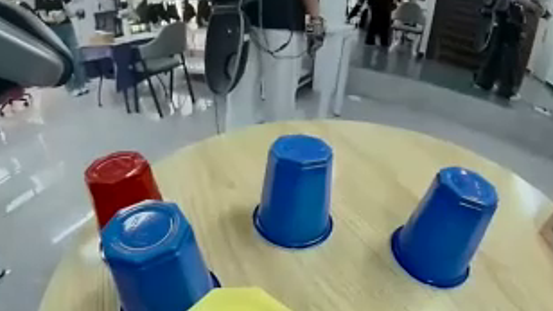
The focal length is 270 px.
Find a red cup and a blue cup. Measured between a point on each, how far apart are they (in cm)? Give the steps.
Red cup: at (121, 180), depth ≈ 18.5 cm
Blue cup: at (435, 245), depth ≈ 17.7 cm
Gap across the image ≈ 23.6 cm
Depth gap = 18.5 - 17.7 = 0.8 cm
Straight-line distance = √(gap across the image² + depth gap²) = √(23.6² + 0.8²) = 23.6 cm
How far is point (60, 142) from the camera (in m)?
2.074
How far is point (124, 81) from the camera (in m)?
2.228
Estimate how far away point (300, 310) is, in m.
0.181
